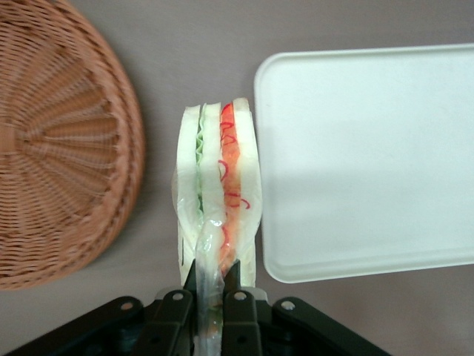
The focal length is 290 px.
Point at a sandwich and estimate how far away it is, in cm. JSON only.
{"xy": [218, 192], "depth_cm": 15.5}
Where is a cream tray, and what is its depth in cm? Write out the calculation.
Location: (370, 156)
Edge pixels: (363, 49), (374, 274)
Size in pixels = sqrt((374 - 363)^2 + (274 - 49)^2) = 225 px
Physical size ≈ 27.1 cm
Depth = focal length * physical size / size in pixels = 290 * 27.1 / 225 = 34.9 cm
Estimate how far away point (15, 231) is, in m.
0.31
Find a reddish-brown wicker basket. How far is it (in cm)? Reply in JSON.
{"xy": [59, 140], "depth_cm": 29.6}
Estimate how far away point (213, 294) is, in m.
0.13
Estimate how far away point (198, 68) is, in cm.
30.8
